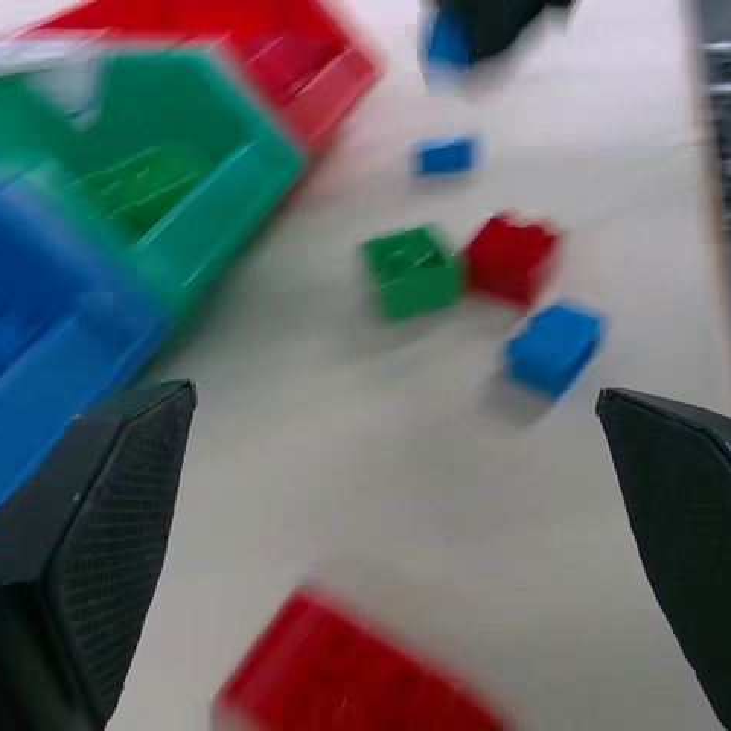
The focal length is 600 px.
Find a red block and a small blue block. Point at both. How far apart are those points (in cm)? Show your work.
Red block: at (510, 258), depth: about 22.9 cm
Small blue block: at (555, 349), depth: about 20.2 cm
Offset in the image plane: about 3.7 cm
Depth offset = 22.9 - 20.2 = 2.7 cm
Straight-line distance = sqrt(offset in the image plane^2 + depth offset^2) = sqrt(3.7^2 + 2.7^2) = 4.6 cm
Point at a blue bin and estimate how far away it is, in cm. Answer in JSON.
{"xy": [6, 328], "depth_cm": 21.1}
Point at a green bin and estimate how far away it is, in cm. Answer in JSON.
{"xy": [178, 171], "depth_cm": 26.2}
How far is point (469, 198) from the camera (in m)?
0.293
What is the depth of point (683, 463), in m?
0.078
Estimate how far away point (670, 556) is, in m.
0.080
